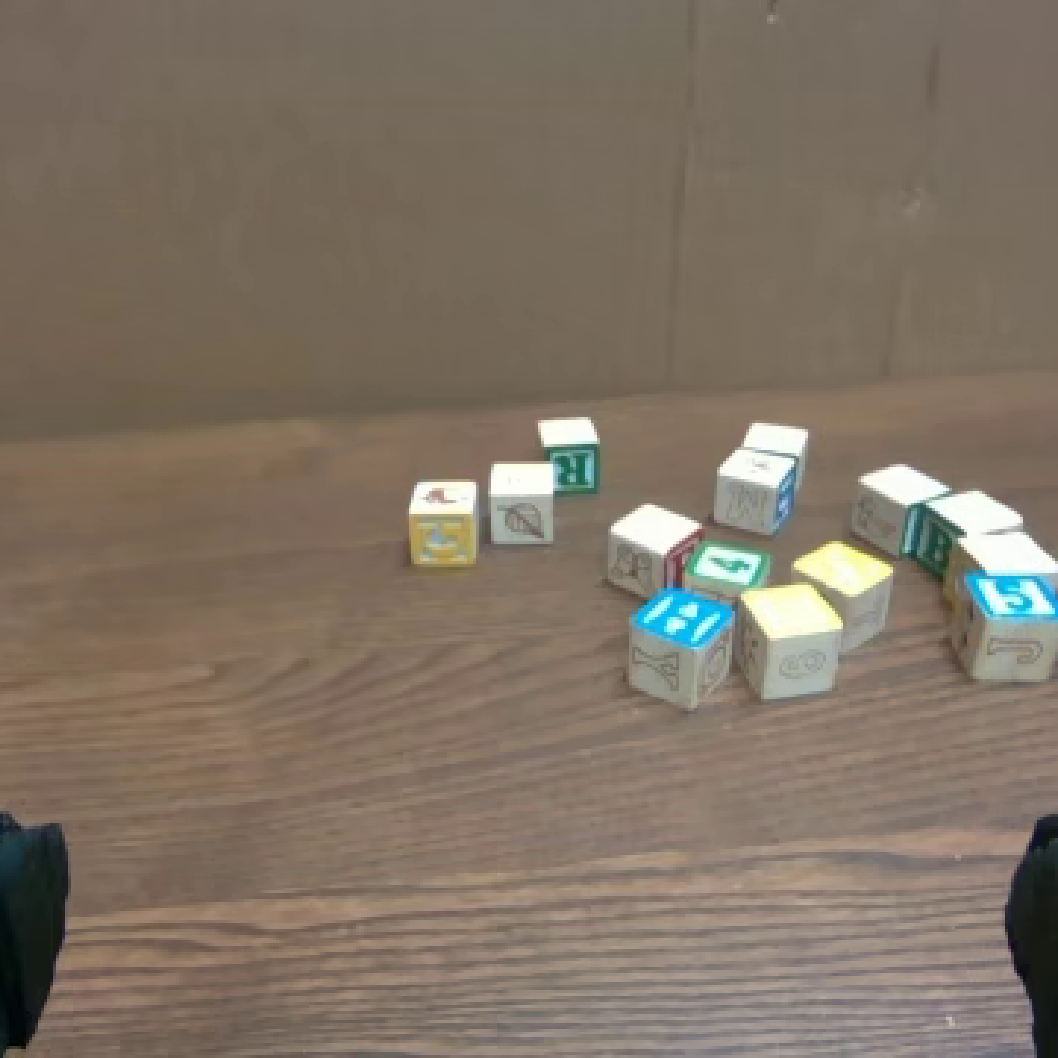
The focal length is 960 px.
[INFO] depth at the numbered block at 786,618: 35.9 centimetres
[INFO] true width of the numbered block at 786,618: 3.6 centimetres
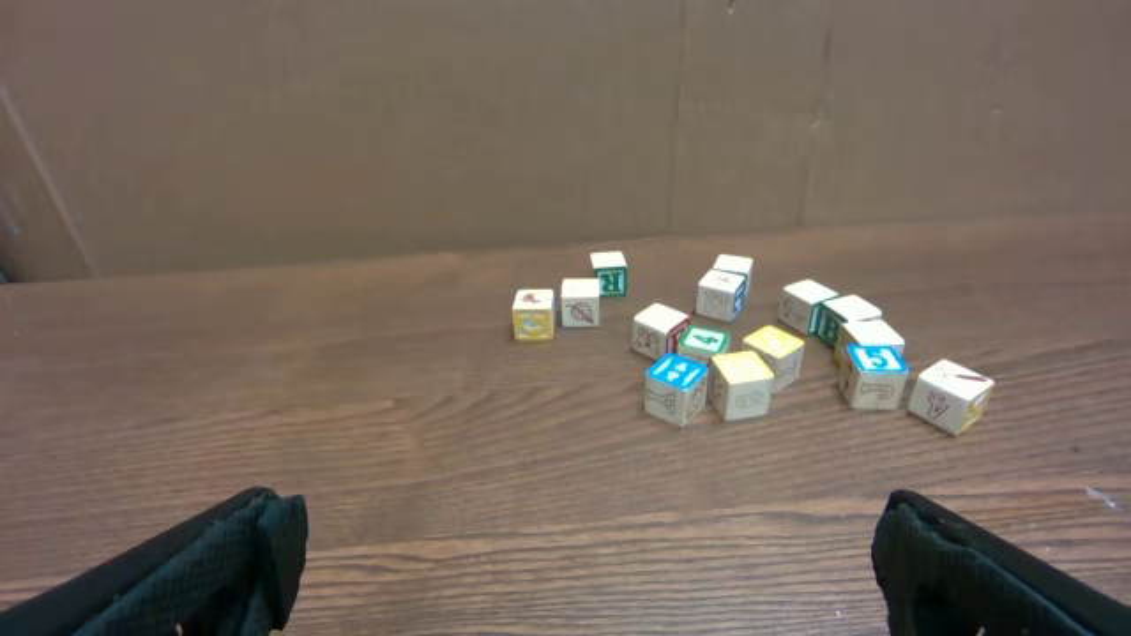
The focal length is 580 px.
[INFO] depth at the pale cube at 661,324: 41.5 centimetres
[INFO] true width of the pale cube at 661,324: 3.4 centimetres
